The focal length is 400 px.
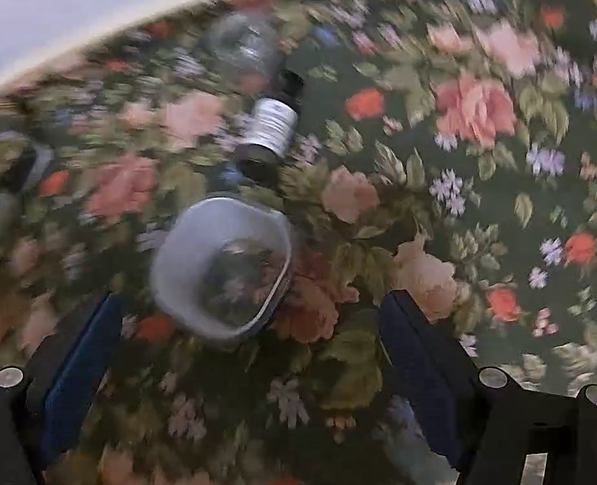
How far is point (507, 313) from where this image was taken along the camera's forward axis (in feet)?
0.592

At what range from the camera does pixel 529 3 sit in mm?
231

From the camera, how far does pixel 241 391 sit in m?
0.194

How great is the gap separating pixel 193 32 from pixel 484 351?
312mm

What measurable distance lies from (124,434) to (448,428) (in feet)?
0.628

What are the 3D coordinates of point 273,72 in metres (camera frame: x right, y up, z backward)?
(-0.016, 0.122, -0.267)

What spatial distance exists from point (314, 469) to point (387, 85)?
0.231 meters

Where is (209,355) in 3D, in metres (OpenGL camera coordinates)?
(-0.046, -0.062, -0.204)

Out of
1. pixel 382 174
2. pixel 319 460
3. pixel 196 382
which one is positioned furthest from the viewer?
pixel 382 174

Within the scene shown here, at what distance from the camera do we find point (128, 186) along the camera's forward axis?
25.7 centimetres

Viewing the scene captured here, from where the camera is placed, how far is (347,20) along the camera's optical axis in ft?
0.899

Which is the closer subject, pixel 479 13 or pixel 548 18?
pixel 548 18

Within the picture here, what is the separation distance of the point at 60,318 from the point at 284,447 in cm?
16.8

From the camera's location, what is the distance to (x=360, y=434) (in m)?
0.176

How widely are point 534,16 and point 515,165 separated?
0.139 metres

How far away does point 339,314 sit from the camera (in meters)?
0.200

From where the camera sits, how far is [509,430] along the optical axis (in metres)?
0.064

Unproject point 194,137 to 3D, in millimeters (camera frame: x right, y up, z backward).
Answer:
(-72, 72, -261)

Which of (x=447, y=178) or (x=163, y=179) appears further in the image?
(x=163, y=179)

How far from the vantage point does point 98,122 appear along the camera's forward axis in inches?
11.38

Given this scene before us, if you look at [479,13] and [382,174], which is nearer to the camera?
[382,174]

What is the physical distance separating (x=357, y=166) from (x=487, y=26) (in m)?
0.163

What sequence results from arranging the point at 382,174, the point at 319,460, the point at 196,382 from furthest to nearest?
the point at 382,174, the point at 196,382, the point at 319,460
